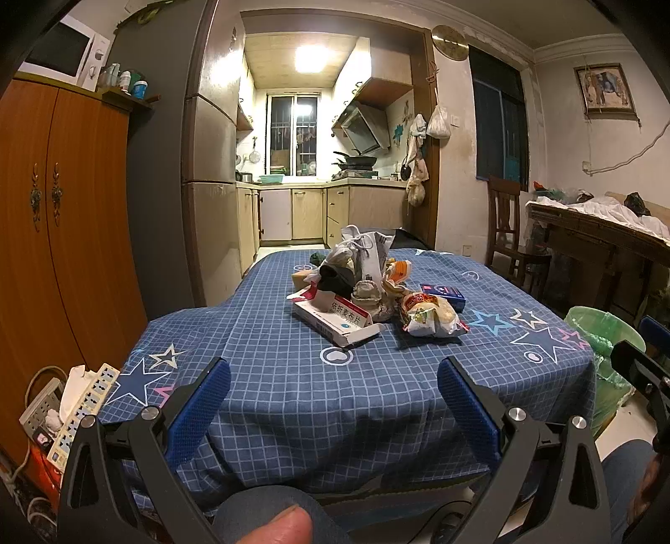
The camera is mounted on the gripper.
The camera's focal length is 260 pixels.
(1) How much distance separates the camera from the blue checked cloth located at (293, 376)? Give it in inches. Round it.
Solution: Looks like 10 inches.
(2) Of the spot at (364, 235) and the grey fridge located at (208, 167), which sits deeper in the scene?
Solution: It's the grey fridge located at (208, 167).
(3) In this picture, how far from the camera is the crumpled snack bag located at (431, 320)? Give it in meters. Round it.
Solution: The depth is 0.29 meters.
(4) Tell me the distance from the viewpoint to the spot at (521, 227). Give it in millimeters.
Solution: Roughly 1727 millimeters.
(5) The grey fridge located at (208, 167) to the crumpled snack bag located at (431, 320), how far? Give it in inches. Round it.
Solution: I get 40 inches.
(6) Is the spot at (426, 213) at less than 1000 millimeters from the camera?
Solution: no
